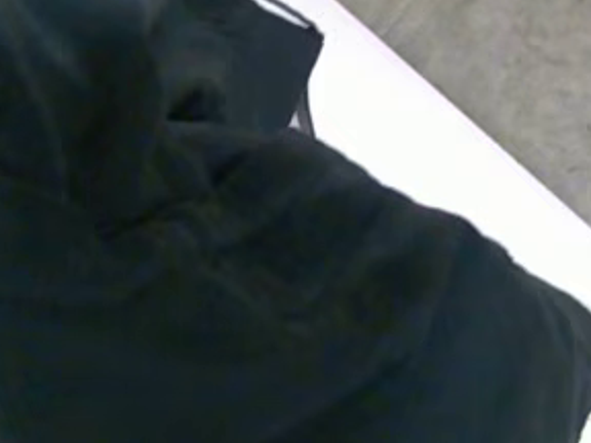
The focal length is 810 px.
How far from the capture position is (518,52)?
67.6cm

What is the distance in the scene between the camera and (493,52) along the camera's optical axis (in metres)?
0.69

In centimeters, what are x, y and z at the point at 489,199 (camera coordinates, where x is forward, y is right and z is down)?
(64.2, 15.5, -1.8)

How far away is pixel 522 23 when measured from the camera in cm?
66.7

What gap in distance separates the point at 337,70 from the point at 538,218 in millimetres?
204

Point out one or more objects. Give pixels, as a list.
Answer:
- garment (224, 370)

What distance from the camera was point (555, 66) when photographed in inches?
26.06

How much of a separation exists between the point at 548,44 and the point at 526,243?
17.1 centimetres

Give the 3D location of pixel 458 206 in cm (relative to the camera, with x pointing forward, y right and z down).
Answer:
(62.3, 12.6, -1.2)

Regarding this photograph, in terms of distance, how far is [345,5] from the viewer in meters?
0.75

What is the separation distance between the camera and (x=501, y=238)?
0.62m

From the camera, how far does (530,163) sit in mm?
695

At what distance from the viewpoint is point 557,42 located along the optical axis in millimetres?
656
